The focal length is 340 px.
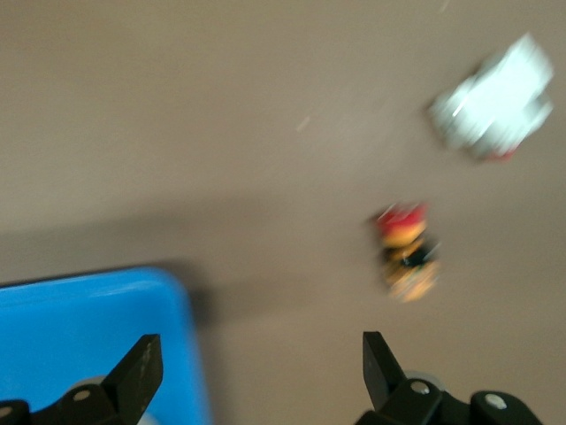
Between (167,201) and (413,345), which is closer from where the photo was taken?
(167,201)

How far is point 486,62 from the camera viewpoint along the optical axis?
31.3 cm

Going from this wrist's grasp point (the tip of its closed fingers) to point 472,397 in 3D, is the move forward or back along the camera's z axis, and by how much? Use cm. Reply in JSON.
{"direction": "back", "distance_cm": 6.5}

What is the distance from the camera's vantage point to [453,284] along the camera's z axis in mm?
337

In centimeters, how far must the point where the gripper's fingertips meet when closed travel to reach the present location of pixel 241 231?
16.4

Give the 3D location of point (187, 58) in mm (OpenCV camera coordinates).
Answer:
(-85, -136, 298)

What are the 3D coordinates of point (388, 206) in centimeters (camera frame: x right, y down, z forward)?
(9.8, -0.7, 32.4)

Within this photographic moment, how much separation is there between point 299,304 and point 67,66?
297mm

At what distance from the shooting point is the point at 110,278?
0.290 m

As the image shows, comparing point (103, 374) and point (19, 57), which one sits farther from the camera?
point (103, 374)

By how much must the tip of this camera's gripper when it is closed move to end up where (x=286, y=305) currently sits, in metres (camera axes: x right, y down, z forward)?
(0.012, 0.029, 0.167)

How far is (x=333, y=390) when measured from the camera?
0.344 m

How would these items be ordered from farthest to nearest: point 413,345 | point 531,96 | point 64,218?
point 413,345, point 64,218, point 531,96

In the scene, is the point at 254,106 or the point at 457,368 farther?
the point at 457,368

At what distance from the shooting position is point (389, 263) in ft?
1.033

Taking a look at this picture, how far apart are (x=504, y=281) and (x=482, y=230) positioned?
58mm

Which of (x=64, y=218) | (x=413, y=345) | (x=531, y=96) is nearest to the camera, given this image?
(x=531, y=96)

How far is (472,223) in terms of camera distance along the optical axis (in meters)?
0.330

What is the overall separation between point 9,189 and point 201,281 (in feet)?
0.622

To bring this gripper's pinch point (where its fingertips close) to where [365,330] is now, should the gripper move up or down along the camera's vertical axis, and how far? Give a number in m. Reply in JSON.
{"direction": "down", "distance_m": 0.056}

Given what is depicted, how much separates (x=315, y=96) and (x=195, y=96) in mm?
107

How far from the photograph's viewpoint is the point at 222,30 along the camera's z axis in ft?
0.975

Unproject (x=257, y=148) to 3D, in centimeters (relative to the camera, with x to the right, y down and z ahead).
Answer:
(-2.5, -5.9, 31.1)

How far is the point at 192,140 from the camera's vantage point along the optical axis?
0.307 meters

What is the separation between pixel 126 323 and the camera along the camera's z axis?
32.0 centimetres

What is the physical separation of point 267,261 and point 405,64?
221mm

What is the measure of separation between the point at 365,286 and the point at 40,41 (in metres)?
0.363
